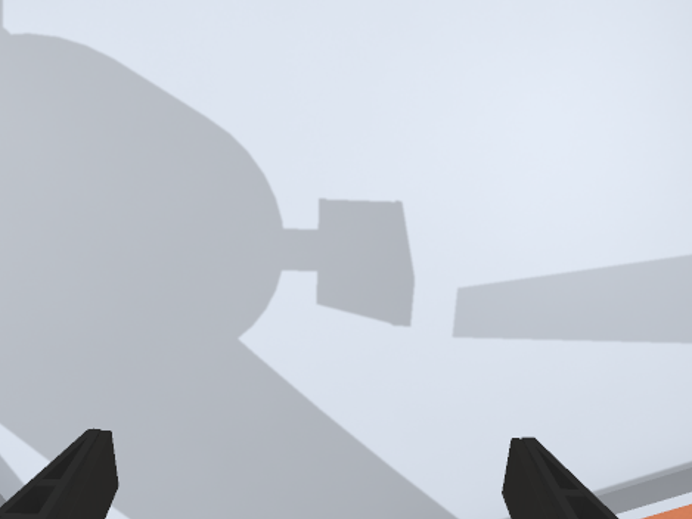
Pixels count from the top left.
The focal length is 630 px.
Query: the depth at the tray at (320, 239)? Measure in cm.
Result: Around 16.5 cm
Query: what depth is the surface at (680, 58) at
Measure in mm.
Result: Around 149 mm
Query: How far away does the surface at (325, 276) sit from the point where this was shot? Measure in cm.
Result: Around 16.9 cm
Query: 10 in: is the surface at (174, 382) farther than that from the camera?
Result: No
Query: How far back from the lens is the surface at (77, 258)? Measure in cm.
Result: Around 16.6 cm
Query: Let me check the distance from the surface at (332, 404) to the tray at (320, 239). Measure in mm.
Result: Around 52 mm
